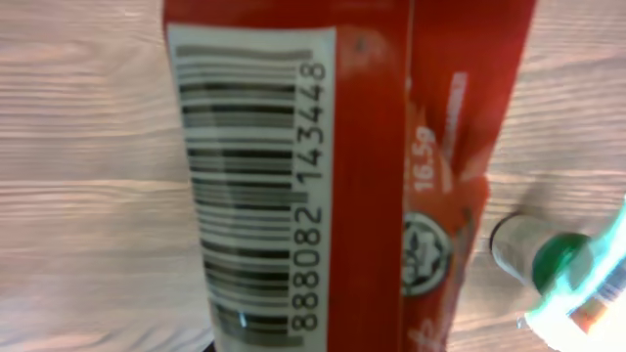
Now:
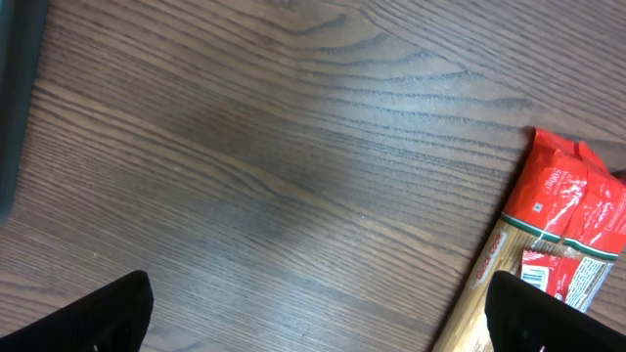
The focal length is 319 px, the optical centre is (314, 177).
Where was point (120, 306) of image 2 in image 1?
on the gripper
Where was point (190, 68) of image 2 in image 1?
[48, 129]
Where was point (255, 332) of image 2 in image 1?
[190, 303]
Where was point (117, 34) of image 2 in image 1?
out of view
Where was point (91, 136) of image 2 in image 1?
out of view
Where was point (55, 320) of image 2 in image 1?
on the gripper
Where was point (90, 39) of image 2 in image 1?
out of view
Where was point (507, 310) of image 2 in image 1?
on the gripper
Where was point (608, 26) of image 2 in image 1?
out of view
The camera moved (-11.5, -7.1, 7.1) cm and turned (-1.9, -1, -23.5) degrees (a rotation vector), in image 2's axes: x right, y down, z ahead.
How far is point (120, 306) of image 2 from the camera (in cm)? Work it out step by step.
Match in image 1: it moves with the camera, so can't triangulate
Estimated depth ≈ 8.1 cm
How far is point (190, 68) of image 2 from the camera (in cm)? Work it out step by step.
Match in image 1: (48, 129)
Lens distortion: small
Without the rotation = (48, 129) rotated by (1.9, 1, 23.5) degrees = (97, 18)
Shift in x = 97 - 190 = -93 px
Pixels from centre = 97 - 314 = -217 px
Depth = (focal length · move right - pixels from centre · move ahead) / shift = (319 · (-11.5) - (-217) · 7.1) / (-93) = (-3668.5 - (-1540.7)) / (-93) = -2127.8 / (-93) = 22.9 cm
